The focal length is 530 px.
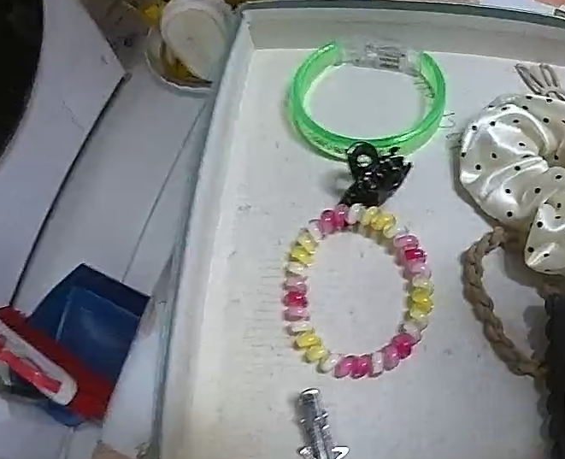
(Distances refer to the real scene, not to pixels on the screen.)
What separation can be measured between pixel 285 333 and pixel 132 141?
902 millimetres

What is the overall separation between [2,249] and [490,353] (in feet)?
2.883

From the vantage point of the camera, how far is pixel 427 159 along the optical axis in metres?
0.247

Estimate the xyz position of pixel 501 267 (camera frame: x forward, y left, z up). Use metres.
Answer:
(0.218, -0.096, -0.015)

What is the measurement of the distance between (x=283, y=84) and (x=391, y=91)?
5.8 cm

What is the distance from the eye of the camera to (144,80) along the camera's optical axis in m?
1.108

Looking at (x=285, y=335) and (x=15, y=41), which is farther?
(x=15, y=41)

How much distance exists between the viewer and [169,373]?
0.199 m

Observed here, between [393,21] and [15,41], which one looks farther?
[15,41]

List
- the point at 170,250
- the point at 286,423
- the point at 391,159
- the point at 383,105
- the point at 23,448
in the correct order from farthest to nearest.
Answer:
the point at 170,250 → the point at 23,448 → the point at 383,105 → the point at 391,159 → the point at 286,423

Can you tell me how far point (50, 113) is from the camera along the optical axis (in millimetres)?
896

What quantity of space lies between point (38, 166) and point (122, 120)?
0.226 metres

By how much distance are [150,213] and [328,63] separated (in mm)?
734

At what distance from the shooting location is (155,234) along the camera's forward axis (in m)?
0.940

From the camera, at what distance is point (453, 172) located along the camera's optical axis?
0.793 ft

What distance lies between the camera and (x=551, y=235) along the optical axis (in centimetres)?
19.3

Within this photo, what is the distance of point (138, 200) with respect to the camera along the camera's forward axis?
0.976 m

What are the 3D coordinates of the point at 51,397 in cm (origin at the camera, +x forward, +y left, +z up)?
(65.1, 32.5, -21.1)

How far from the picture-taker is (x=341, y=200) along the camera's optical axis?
9.42 inches

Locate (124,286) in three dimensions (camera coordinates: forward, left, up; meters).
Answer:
(0.901, 0.280, -0.091)

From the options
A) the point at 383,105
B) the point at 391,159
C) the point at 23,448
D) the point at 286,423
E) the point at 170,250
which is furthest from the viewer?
the point at 170,250

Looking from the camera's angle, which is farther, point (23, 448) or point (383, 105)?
point (23, 448)

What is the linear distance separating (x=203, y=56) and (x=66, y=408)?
2.098ft
